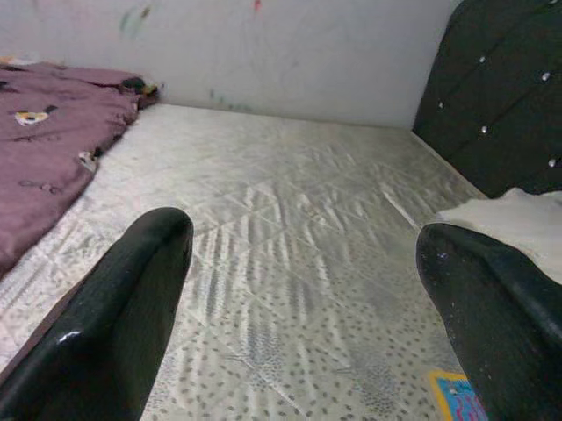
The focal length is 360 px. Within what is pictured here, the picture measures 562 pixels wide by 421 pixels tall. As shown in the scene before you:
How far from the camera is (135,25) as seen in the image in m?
1.260

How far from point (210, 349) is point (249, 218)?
0.346m

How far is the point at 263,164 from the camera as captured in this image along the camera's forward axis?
3.447ft

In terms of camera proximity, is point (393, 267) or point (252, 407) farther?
point (393, 267)

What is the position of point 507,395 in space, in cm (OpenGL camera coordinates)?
(4.2, -3.5, -6.7)

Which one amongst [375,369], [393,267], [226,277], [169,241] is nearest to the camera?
[169,241]

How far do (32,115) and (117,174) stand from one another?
0.385 m

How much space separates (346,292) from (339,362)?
0.492ft

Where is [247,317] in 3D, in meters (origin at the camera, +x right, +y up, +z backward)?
(-0.056, -0.171, -0.566)

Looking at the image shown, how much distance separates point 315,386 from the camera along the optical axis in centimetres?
48.3

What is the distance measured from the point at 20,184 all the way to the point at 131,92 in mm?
611

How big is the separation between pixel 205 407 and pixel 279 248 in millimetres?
342

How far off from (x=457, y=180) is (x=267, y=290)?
83.0 centimetres

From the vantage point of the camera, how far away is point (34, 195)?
725 mm

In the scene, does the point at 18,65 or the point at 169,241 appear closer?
the point at 169,241

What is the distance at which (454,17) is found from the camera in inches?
50.05

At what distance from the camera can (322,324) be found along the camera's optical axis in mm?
577

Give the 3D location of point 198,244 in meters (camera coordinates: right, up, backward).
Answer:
(-0.165, -0.068, -0.703)

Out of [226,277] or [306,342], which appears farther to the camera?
[226,277]

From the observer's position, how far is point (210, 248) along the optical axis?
69.5cm

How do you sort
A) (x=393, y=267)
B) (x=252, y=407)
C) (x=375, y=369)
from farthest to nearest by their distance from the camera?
(x=393, y=267), (x=375, y=369), (x=252, y=407)

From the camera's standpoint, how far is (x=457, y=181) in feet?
3.748

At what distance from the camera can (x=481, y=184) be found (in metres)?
1.088
